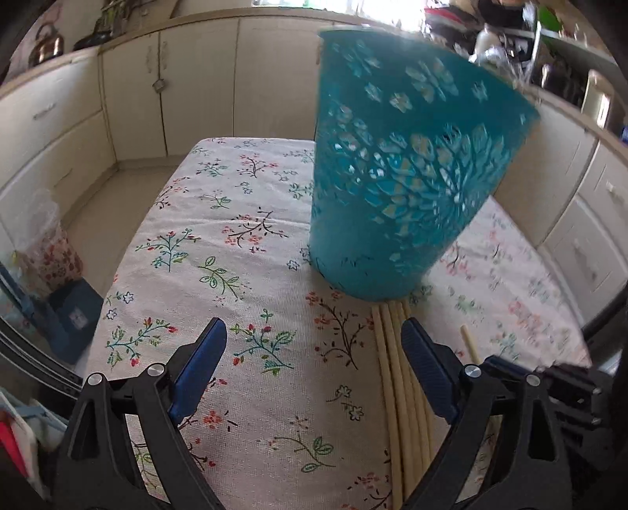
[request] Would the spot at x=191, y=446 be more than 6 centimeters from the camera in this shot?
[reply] Yep
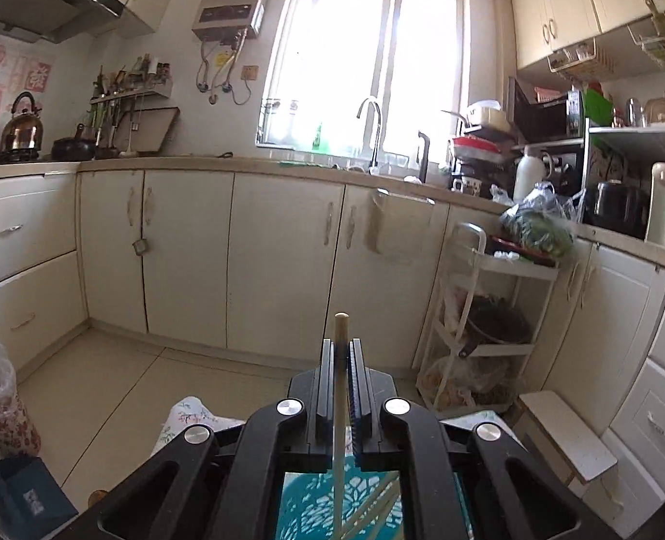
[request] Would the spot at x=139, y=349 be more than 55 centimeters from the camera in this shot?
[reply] Yep
